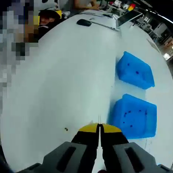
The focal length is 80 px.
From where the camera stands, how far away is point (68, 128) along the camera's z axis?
0.188 metres

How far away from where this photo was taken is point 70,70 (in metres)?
0.260

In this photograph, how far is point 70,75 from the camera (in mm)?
254

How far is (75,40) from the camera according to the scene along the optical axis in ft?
1.091

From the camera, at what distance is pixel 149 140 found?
18.9 cm

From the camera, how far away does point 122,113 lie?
17.4cm

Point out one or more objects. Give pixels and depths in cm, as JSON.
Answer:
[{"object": "small loose resistor", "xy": [66, 129], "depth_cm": 18.6}]

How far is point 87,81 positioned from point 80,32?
0.314m

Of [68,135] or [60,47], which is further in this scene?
[60,47]

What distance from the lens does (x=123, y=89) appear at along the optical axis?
10.53 inches

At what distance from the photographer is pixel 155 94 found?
294mm

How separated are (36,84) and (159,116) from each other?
0.565 metres

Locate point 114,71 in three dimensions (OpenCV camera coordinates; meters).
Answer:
(0.112, -0.062, 0.294)

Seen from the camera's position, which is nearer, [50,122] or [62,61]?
[50,122]

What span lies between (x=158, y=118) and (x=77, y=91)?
1.338ft

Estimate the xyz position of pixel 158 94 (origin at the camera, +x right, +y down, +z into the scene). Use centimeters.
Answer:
(40.5, 4.6, 30.1)

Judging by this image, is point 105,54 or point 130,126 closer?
point 130,126

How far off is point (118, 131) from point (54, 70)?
0.841 feet
